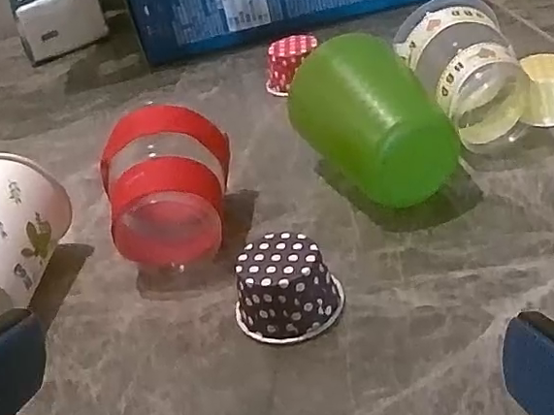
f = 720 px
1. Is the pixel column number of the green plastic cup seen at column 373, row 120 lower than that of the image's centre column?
no
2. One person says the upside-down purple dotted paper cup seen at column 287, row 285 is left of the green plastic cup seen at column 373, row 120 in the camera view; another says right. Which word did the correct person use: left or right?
left
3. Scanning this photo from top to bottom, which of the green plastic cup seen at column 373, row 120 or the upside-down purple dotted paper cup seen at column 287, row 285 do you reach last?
the upside-down purple dotted paper cup
